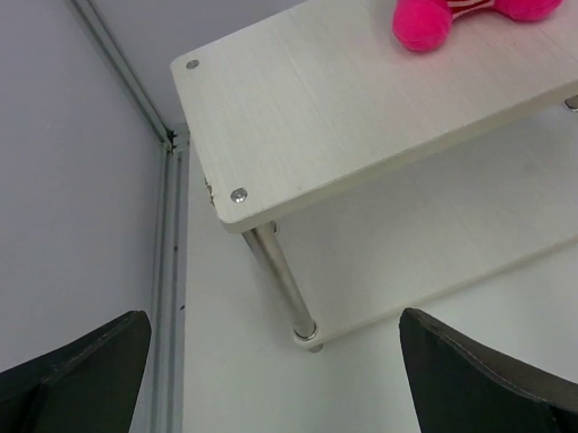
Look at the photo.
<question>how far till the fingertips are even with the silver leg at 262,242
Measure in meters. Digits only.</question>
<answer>0.159</answer>
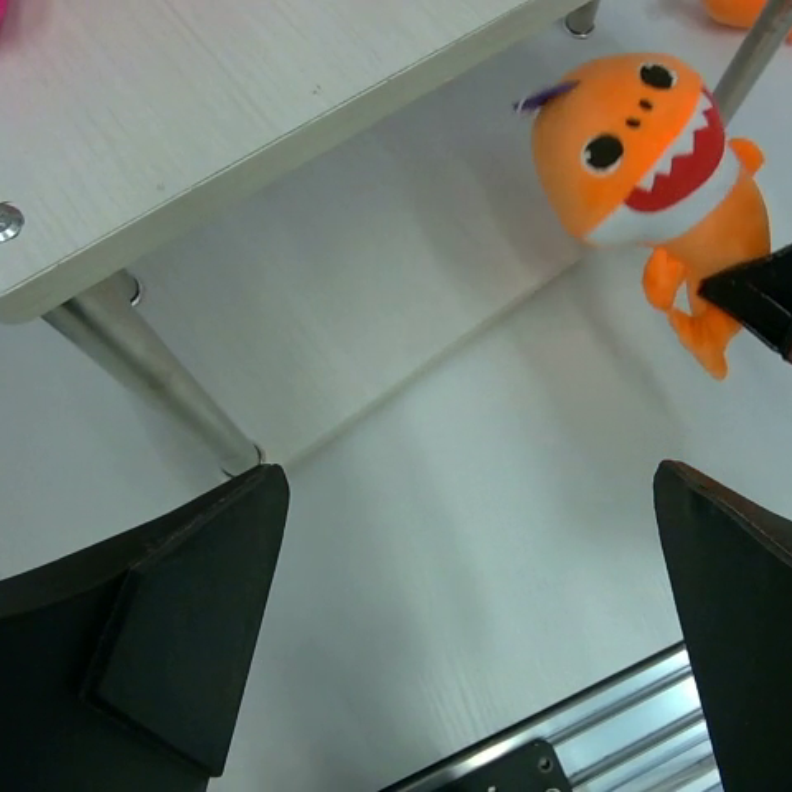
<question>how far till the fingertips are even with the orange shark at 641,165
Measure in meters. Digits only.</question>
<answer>0.244</answer>
